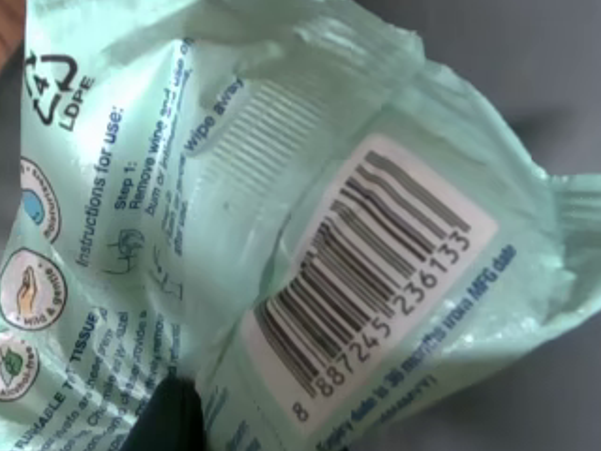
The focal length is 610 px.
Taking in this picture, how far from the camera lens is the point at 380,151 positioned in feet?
0.210

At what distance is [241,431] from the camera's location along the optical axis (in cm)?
7.2

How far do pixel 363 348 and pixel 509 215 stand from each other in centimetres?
2.0

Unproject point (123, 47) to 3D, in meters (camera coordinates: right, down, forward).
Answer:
(-0.022, -0.022, 0.073)

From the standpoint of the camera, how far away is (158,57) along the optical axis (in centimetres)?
7.2

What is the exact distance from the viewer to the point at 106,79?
0.073 meters

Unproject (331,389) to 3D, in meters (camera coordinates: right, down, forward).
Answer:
(0.003, 0.018, 0.067)

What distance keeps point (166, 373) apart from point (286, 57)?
0.043 metres

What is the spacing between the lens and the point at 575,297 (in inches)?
2.65

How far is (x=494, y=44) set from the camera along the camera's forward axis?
0.088m

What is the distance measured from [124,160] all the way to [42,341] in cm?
2.8

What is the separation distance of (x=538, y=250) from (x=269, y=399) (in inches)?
1.28

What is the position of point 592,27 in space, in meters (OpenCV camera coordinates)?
(0.039, -0.026, 0.084)

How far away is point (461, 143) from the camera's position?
65 mm

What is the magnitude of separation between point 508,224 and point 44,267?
0.059 metres

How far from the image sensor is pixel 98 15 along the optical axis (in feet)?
0.239

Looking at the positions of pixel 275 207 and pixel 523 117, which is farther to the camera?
pixel 523 117

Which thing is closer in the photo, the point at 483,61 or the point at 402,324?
the point at 402,324

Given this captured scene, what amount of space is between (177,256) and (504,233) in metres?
0.038

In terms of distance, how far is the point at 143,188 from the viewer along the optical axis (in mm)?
76

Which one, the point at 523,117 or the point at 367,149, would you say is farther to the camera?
the point at 523,117
